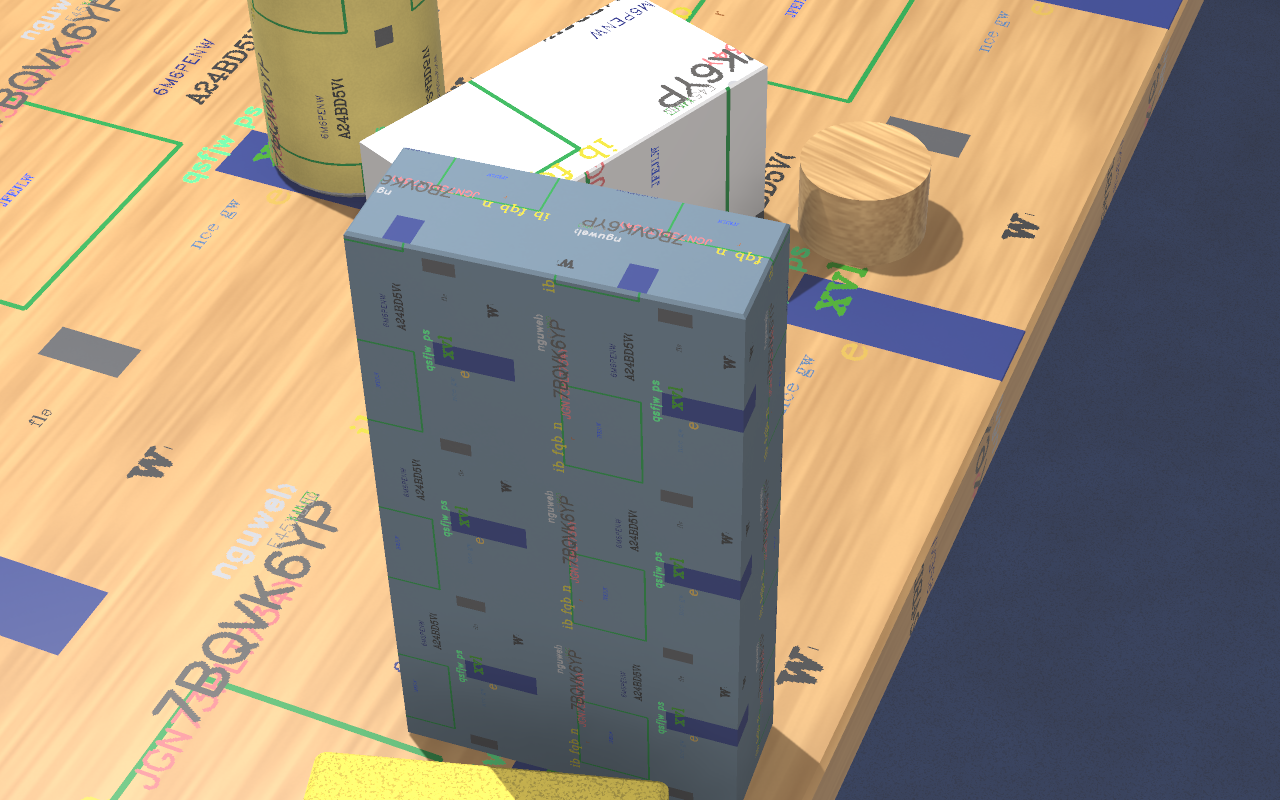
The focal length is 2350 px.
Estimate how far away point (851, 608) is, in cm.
70.3
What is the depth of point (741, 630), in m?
0.595
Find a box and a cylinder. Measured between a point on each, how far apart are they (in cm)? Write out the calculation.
Box: at (576, 466), depth ~ 57.3 cm
Cylinder: at (863, 193), depth ~ 80.3 cm
Gap across the image ~ 12.6 cm
Depth gap = 80.3 - 57.3 = 23.0 cm
Straight-line distance = sqrt(gap across the image**2 + depth gap**2) = sqrt(12.6**2 + 23.0**2) = 26.2 cm
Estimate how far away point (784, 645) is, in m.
0.693
